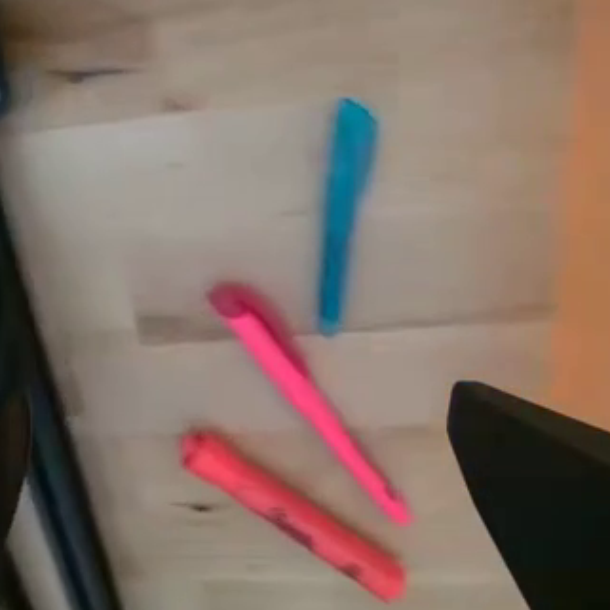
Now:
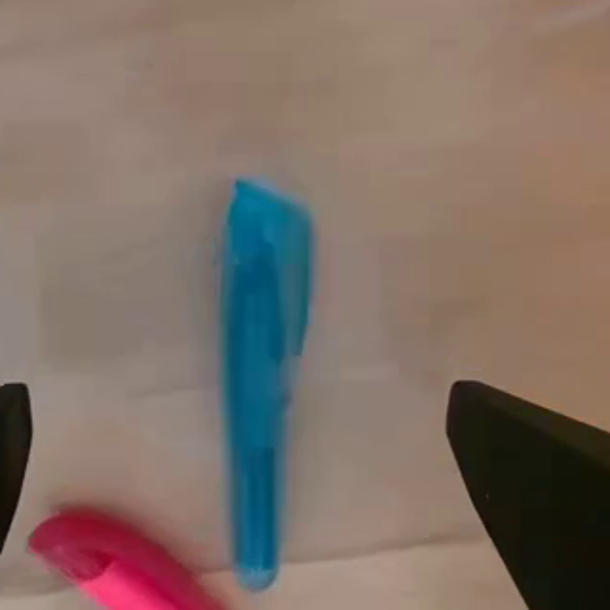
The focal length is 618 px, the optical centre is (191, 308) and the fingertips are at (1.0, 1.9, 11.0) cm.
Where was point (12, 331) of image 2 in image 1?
[214, 175]
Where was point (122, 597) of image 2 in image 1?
[253, 334]
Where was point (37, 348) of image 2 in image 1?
[224, 186]
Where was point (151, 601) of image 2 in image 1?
[268, 340]
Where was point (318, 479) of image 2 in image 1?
[366, 275]
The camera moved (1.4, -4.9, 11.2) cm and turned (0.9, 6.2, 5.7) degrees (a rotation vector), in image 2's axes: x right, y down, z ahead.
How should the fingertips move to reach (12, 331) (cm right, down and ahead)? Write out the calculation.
Match in image 1: (214, 175)
Lens distortion: small
Without the rotation = (214, 175) rotated by (-0.9, -6.2, -5.7) degrees = (134, 186)
Parallax in y = 186 - 331 = -145 px
Pixels from centre = 186 - 308 = -122 px
Depth = (focal length * move down - pixels from centre * move ahead) / parallax = (618 * (-4.9) - (-122) * 11.2) / (-145) = (-3028.2 - (-1366.4)) / (-145) = -1661.8 / (-145) = 11.5 cm
Right of the camera = (x - centre x) * depth / focal length = (12 - 191) * 11.5 / 618 = -3.3 cm
Down from the camera = (y - centre y) * depth / focal length = (331 - 308) * 11.5 / 618 = 0.4 cm
From the fingertips = (right, down, depth) - fingertips = (-3.3, 0.4, 11.5) - (1.0, 1.9, 11.0) = (-4.3, -1.5, 0.5) cm
Between the fingers? maybe
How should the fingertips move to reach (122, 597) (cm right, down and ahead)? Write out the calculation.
Match in image 1: (253, 334)
Lens distortion: small
Without the rotation = (253, 334) rotated by (-0.9, -6.2, -5.7) degrees = (189, 341)
Parallax in y = 341 - 597 = -256 px
Pixels from centre = 341 - 308 = 33 px
Depth = (focal length * move down - pixels from centre * move ahead) / parallax = (618 * (-4.9) - 33 * 11.2) / (-256) = (-3028.2 - 369.6) / (-256) = -3397.8 / (-256) = 13.3 cm
Right of the camera = (x - centre x) * depth / focal length = (122 - 191) * 13.3 / 618 = -1.5 cm
Down from the camera = (y - centre y) * depth / focal length = (597 - 308) * 13.3 / 618 = 6.2 cm
From the fingertips = (right, down, depth) - fingertips = (-1.5, 6.2, 13.3) - (1.0, 1.9, 11.0) = (-2.5, 4.3, 2.3) cm
Between the fingers? no
